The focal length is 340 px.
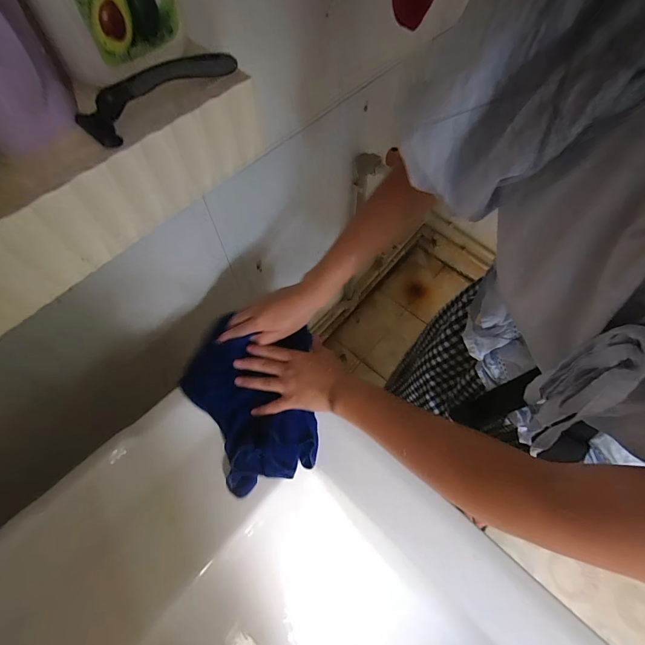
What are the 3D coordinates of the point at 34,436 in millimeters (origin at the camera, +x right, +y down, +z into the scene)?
(-389, 154, 461)

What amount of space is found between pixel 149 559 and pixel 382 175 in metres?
0.734

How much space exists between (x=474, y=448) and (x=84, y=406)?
0.521m

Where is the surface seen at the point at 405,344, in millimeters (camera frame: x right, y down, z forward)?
(319, 85, 1308)

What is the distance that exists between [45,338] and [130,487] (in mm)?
223

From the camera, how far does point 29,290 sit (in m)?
0.265

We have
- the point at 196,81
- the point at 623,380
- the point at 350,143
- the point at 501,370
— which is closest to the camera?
the point at 623,380

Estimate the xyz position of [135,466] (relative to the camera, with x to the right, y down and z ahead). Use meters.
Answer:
(-0.224, 0.172, 0.408)

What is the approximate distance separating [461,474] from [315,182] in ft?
1.905

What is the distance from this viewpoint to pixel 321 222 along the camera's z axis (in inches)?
29.08

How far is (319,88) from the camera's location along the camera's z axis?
552 mm

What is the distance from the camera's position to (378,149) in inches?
27.88

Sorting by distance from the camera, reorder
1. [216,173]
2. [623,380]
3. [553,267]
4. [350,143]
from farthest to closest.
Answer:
[350,143] → [216,173] → [553,267] → [623,380]

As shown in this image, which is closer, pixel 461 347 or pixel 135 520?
pixel 135 520

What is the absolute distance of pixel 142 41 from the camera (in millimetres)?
268

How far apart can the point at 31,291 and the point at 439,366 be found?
50.1cm

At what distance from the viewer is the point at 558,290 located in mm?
204

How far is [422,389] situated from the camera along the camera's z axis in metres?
0.601

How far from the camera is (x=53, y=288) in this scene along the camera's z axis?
0.278 m

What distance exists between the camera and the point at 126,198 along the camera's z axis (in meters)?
0.278

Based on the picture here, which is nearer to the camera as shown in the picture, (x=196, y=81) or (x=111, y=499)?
(x=196, y=81)

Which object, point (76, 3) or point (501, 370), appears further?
point (501, 370)

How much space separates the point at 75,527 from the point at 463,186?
1.653 feet
